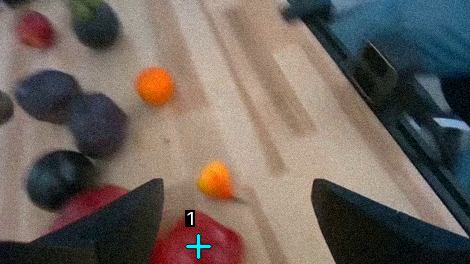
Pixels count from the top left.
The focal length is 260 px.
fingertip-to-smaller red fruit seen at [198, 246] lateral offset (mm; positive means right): -24
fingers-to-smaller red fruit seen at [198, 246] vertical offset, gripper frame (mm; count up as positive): -61
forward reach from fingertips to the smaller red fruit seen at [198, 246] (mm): 36
